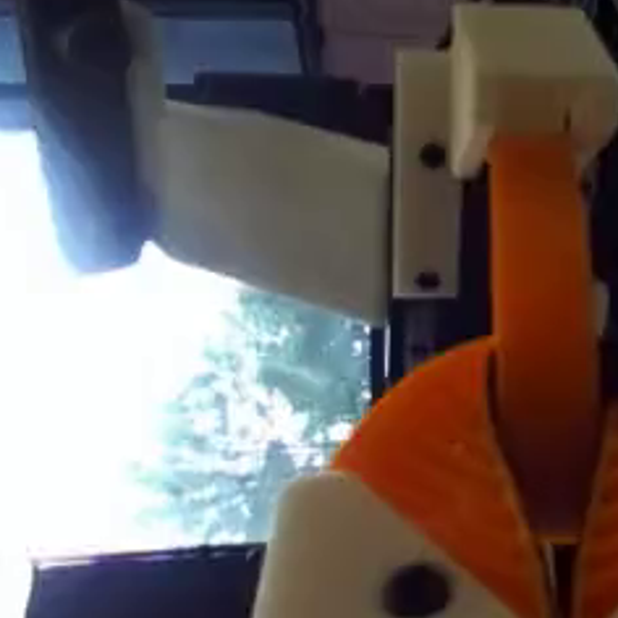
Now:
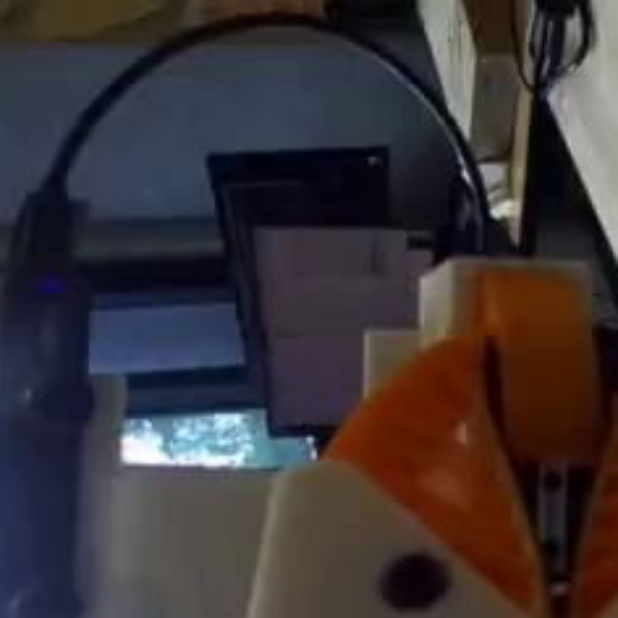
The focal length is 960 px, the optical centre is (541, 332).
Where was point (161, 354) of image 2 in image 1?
[217, 68]
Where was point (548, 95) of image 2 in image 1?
out of view
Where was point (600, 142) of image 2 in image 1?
out of view
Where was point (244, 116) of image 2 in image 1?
out of view
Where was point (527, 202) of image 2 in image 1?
out of view
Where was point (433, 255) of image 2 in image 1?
out of view
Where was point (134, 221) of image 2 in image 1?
out of view
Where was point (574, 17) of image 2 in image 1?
out of view
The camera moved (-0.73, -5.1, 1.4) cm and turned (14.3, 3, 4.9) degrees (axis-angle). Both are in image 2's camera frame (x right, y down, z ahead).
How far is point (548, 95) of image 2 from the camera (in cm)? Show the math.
Same point in image 1: out of view, so can't triangulate
Depth by eye ≈ 87.9 cm
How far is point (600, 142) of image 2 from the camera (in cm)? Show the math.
Same point in image 1: out of view, so can't triangulate
Depth by eye ≈ 72.4 cm
